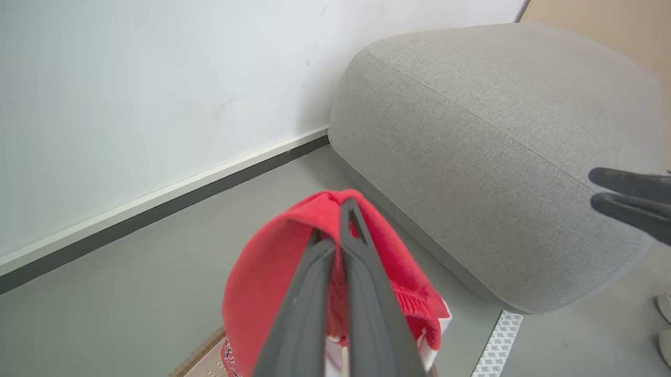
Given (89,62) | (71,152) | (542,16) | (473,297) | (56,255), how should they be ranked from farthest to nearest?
(542,16), (473,297), (56,255), (71,152), (89,62)

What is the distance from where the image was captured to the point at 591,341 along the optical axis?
0.498 m

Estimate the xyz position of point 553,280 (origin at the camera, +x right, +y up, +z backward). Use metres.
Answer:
(0.320, -0.119, -0.361)

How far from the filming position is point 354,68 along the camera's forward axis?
0.497 meters

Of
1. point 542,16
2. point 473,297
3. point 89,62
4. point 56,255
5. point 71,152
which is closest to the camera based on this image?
point 89,62

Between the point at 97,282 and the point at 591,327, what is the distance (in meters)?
0.980

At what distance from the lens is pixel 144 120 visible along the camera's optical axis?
0.401m

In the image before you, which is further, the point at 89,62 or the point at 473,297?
the point at 473,297

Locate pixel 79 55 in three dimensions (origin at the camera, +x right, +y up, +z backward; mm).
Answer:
(-325, 183, -301)

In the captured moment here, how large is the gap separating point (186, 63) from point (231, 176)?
259mm

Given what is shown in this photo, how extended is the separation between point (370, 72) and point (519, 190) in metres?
0.319

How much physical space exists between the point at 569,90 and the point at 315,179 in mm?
542

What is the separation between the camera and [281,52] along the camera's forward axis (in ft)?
1.629

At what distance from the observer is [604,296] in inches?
22.25

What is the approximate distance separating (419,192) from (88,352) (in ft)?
1.932

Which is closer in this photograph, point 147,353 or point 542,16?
point 147,353

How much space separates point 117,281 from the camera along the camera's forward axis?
0.430m

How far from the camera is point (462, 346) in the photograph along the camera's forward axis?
46.9 cm

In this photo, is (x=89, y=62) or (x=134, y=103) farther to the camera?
(x=134, y=103)

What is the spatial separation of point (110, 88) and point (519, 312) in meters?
0.746

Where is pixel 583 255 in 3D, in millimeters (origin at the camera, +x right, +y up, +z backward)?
(333, -75, -328)

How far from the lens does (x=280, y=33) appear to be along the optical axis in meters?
0.471

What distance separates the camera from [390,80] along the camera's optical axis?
44.9 centimetres
